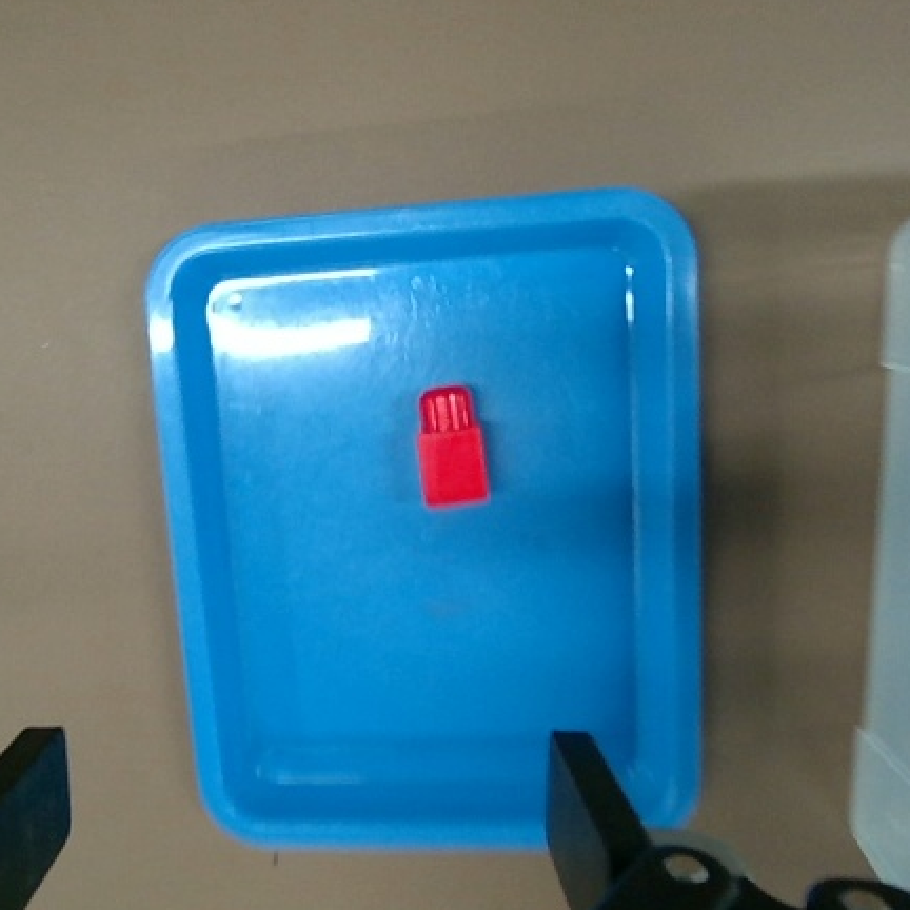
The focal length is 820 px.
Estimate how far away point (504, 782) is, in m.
0.447
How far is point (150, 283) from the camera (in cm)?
39.8
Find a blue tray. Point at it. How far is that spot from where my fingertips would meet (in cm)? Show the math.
Where the fingertips would meet: at (307, 779), depth ≈ 16.4 cm
Blue tray: at (310, 797), depth ≈ 45.3 cm
Forward = object depth − fingertip depth = 45.3 − 16.4 = 28.9 cm
Right of the fingertips ≈ -1.6 cm
Down from the fingertips ≈ 11.9 cm
Straight-line distance = √(forward² + right² + down²) = √(28.9² + (-1.6)² + 11.9²) = 31.3 cm
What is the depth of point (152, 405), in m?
0.435
